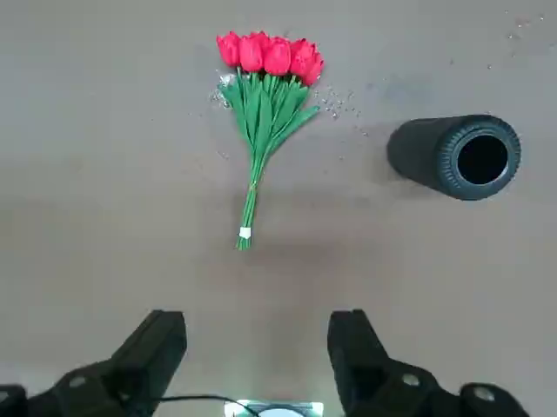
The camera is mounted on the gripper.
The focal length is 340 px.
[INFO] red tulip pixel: [262, 105]
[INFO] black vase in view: 1
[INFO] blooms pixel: [304, 61]
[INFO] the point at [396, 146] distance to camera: 0.509m
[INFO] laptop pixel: no laptop in this image
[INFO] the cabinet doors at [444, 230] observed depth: not in frame
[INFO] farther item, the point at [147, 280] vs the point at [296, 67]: the point at [147, 280]
